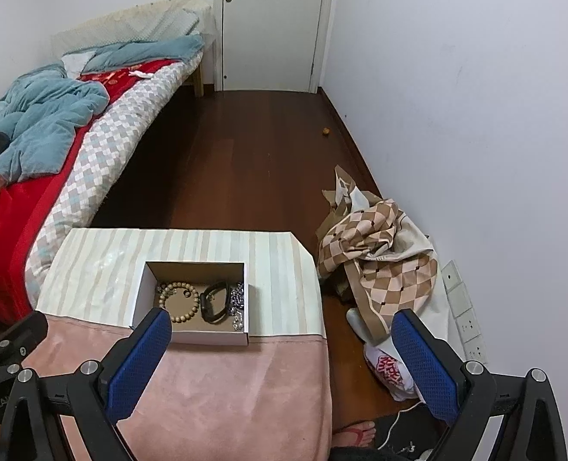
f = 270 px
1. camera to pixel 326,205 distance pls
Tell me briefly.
1.28 metres, roughly.
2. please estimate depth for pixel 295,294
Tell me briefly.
0.47 metres or so.
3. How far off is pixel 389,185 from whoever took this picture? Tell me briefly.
It's 1.15 metres away.
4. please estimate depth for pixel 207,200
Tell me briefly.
1.22 metres or so.
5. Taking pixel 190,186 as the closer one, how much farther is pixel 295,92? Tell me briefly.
Around 0.94 metres, I think.
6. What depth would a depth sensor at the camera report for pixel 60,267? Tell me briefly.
I'd estimate 0.43 metres.
